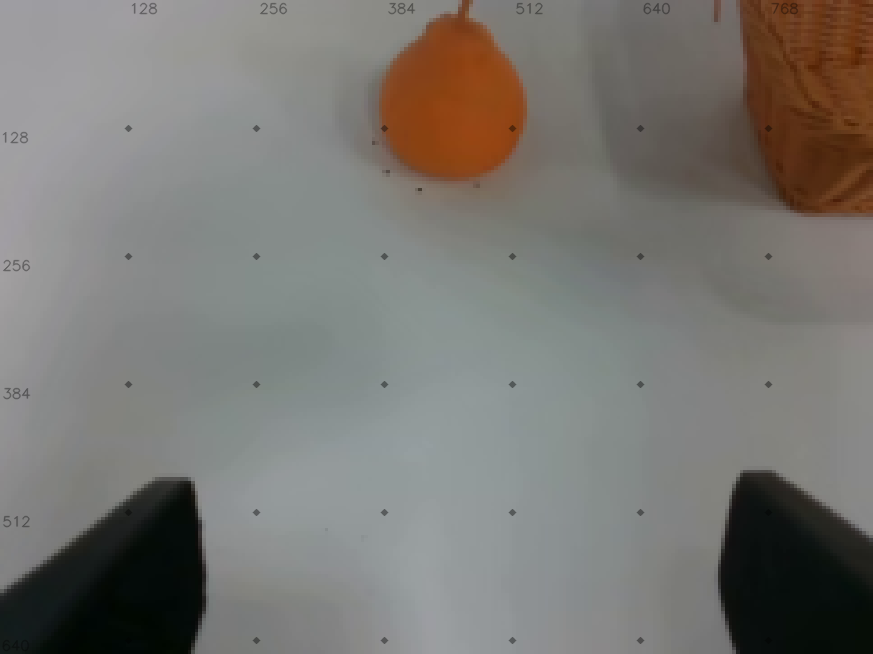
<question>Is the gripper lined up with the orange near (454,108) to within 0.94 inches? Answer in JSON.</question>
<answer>{"value": false}</answer>
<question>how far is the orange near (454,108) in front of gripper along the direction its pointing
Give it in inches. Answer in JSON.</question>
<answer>{"value_in": 13.3}</answer>
